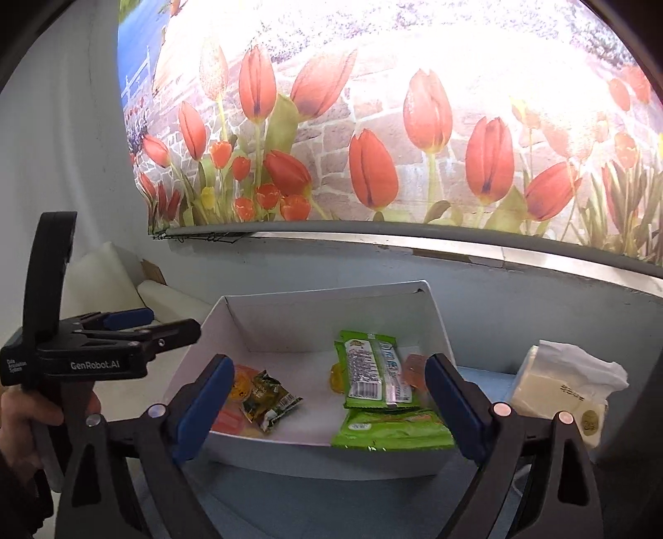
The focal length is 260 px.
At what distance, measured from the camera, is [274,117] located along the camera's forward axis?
0.988 feet

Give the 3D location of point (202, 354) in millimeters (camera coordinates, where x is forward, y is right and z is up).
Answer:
(286, -158, -86)

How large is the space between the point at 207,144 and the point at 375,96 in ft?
1.055

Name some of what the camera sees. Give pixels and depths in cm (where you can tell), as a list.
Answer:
- tissue pack (568, 385)
- white open box (323, 311): 34.3 cm
- dark green packet (267, 398): 29.5 cm

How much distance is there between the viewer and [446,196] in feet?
0.848

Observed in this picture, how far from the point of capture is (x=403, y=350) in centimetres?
35.3

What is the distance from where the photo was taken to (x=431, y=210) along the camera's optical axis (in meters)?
0.276

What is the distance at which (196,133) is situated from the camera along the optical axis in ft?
1.270

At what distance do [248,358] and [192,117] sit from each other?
1.543 feet

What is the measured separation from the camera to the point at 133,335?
0.403 ft

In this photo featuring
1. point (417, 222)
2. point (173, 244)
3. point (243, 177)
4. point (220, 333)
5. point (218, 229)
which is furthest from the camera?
point (173, 244)

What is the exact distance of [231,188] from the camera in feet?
1.320

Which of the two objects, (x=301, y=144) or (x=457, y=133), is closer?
(x=457, y=133)

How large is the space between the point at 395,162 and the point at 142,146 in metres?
0.651

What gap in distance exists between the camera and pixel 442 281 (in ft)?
1.179

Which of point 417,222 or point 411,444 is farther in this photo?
point 417,222

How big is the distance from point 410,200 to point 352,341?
191mm

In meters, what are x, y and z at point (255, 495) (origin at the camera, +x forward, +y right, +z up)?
(0.210, -0.082, -0.240)
